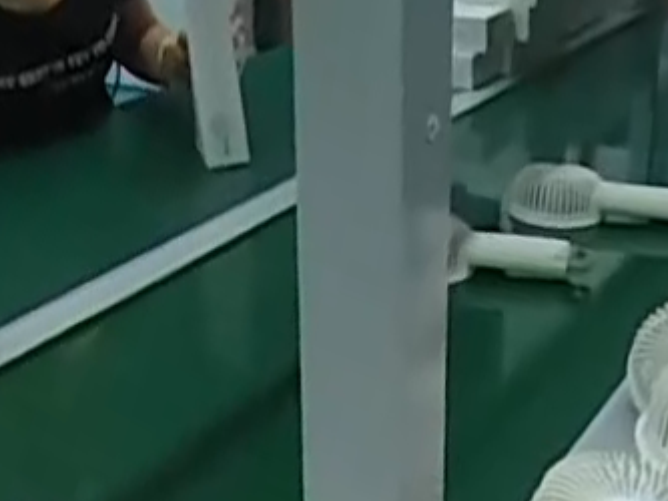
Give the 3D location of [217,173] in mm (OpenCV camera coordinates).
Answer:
(-121, -80, 1298)

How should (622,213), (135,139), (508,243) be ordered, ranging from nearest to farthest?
(508,243) < (622,213) < (135,139)

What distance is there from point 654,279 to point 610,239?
60 millimetres

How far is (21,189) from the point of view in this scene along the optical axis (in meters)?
1.50

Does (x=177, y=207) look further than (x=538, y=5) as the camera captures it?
No

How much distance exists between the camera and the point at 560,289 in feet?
3.36

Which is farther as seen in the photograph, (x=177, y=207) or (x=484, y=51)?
(x=484, y=51)

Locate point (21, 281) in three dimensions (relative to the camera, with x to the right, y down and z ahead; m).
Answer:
(-0.397, 0.039, 1.576)

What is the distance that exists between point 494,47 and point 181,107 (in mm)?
406

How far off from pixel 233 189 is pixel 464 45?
1.353 feet

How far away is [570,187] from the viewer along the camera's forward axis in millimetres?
1065

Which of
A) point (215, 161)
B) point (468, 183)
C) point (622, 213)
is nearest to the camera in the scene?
point (622, 213)

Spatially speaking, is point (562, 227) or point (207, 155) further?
point (207, 155)

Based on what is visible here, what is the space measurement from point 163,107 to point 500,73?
0.43m

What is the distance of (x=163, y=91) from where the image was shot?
147.4 centimetres

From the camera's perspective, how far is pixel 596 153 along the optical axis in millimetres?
1861

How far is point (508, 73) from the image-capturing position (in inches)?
62.39

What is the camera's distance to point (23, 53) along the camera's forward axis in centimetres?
135.6

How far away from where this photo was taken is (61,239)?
4.978ft

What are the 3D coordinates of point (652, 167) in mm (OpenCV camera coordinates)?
(461, -120, 1814)

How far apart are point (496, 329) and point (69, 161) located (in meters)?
0.63

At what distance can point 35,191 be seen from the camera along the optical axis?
1.49 metres

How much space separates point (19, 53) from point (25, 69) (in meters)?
0.02
